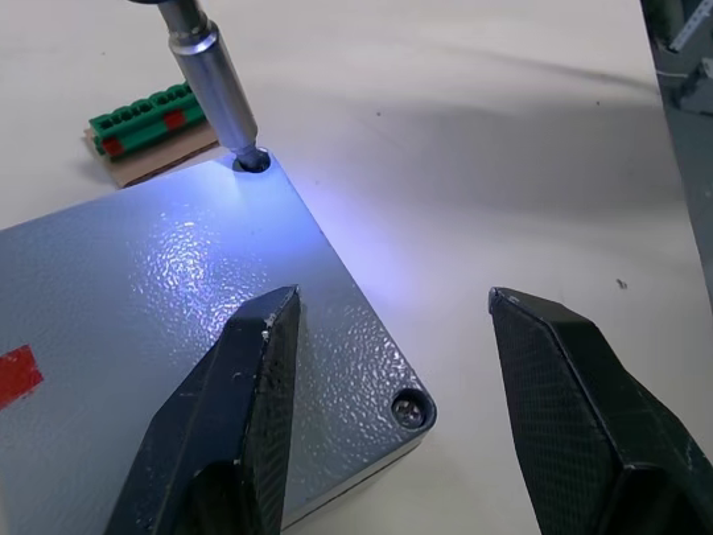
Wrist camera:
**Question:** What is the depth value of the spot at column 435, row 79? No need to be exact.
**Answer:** 9 in from the camera.

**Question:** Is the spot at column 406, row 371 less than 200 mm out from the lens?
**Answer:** Yes

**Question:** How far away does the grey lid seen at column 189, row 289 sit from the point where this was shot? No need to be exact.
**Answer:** The depth is 4 in.

